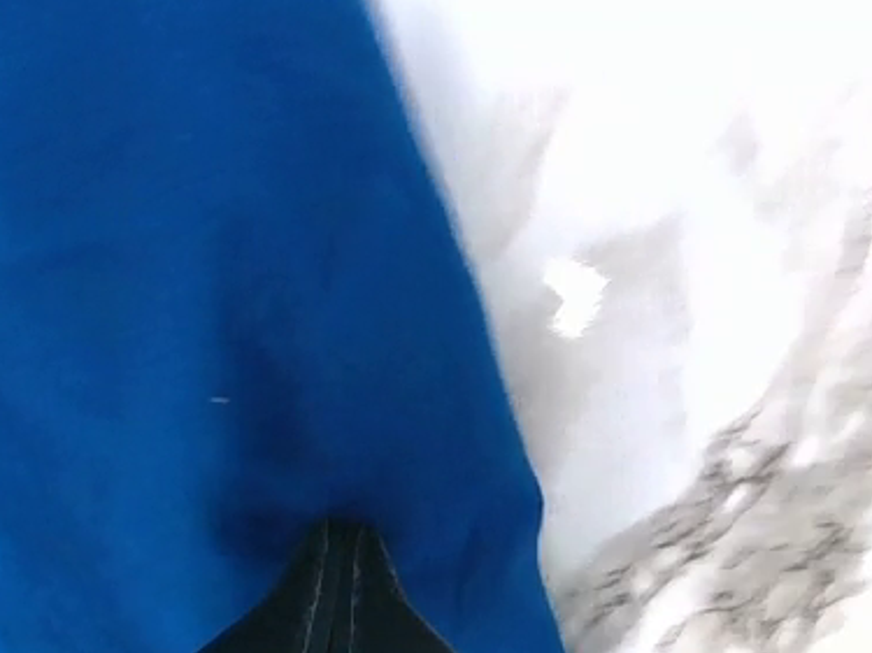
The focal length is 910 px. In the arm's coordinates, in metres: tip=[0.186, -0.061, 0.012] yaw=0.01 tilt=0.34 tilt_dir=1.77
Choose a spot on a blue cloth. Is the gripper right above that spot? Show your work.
Blue cloth: at (56, 286)
Spot straight below the gripper: (346, 542)
Gap right in the image ≈ -0.041 m
Gap up in the image ≈ 0.044 m
Image right, in the arm's axes = (cos(yaw), sin(yaw)) = (cos(0.01), sin(0.01)) = (1.000, 0.010)
Image up, in the arm's axes = (-sin(yaw), cos(yaw)) = (-0.010, 1.000)
Move = gap right * image right + gap up * image up = -0.041 * (1.000, 0.010) + 0.044 * (-0.010, 1.000) = (-0.041, 0.044) m
Goal = tip + move = (0.186, -0.061) + (-0.041, 0.044) = (0.145, -0.017) m
Length of the move = sqrt((-0.041)^2 + 0.044^2) = 0.060 m
Lined up (within 0.02 m)? 0.060 >= 0.02, so no
